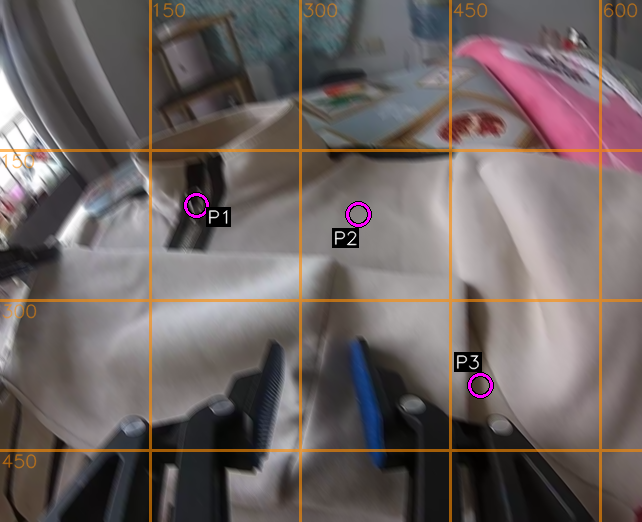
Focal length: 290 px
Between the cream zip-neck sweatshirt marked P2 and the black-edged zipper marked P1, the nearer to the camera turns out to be the cream zip-neck sweatshirt.
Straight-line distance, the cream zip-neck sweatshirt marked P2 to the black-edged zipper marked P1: 13.4 centimetres.
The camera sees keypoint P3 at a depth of 9.5 centimetres.
